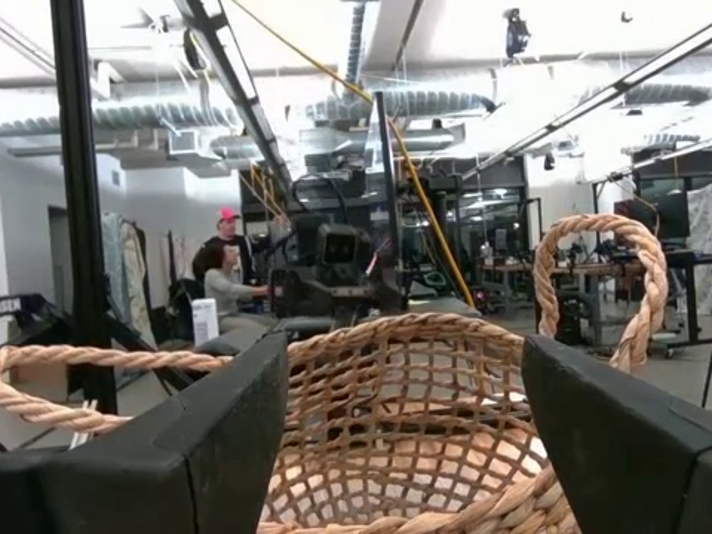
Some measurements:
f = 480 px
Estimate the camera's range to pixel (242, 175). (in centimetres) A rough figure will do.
548 centimetres.
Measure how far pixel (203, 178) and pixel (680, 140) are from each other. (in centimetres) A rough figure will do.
527 centimetres.
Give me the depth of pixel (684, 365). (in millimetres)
3697 millimetres.
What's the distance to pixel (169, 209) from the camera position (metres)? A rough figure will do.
5.45 metres.
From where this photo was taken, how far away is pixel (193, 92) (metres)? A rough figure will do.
4.53 metres.
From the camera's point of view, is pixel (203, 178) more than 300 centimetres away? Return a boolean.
True
